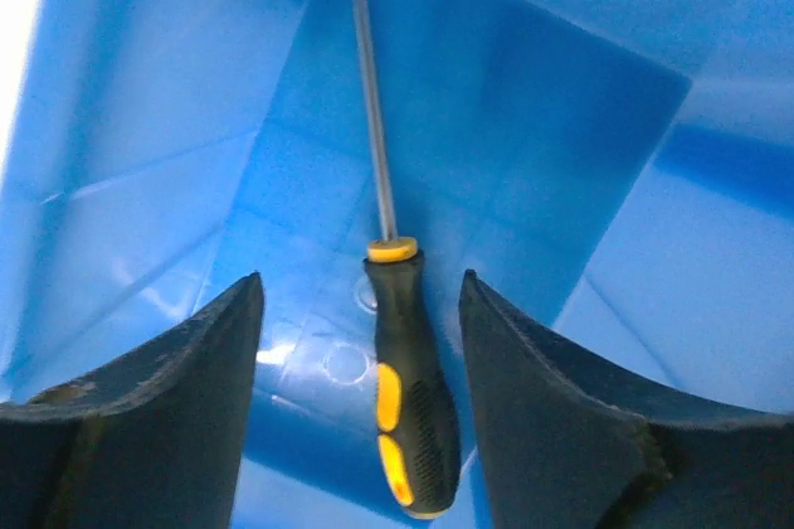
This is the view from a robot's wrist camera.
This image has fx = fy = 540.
Horizontally, the screwdriver @ <415, 406> is offset from the gripper to the right.
